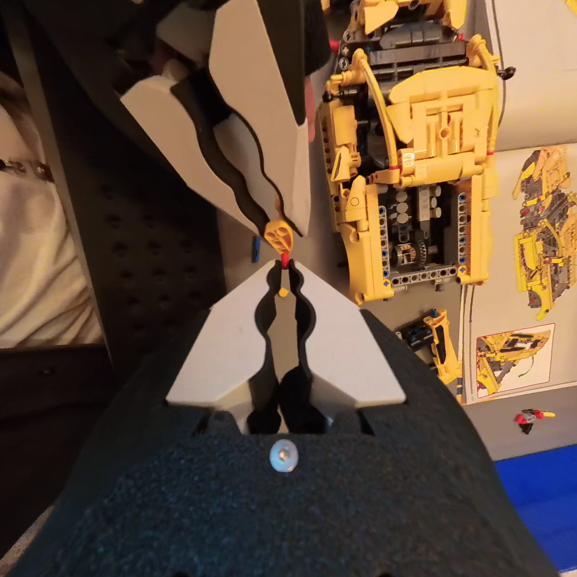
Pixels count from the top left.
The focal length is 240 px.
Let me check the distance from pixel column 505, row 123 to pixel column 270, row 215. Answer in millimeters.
It comes to 202 millimeters.

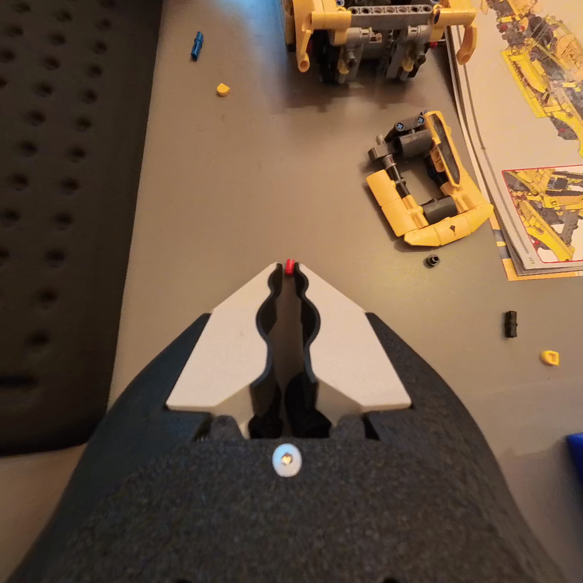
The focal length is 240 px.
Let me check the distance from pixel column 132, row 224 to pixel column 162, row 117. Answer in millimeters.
It comes to 88 millimeters.

